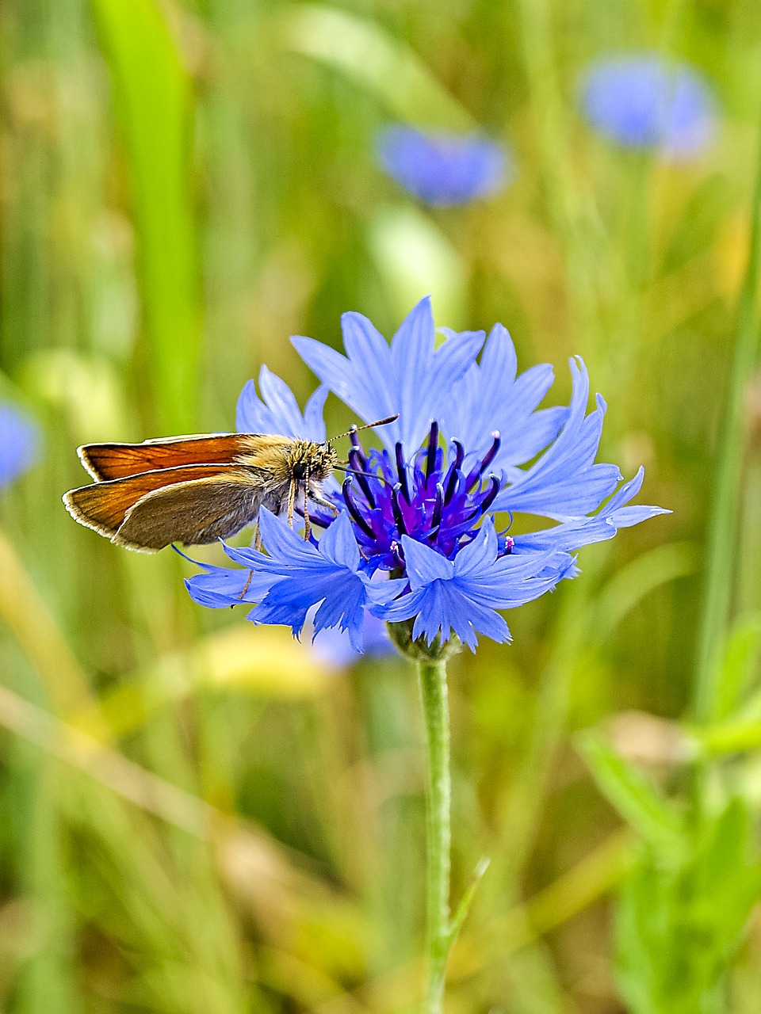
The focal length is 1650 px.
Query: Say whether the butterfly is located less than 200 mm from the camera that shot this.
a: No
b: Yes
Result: b
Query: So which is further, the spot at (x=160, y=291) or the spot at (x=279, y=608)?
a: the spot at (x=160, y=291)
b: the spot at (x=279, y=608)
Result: a
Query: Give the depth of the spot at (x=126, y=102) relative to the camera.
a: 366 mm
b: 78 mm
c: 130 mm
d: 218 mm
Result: c
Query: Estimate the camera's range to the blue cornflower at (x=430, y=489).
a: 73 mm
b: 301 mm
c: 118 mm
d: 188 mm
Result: c
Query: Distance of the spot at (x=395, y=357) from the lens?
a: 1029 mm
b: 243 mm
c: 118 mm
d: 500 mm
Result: c
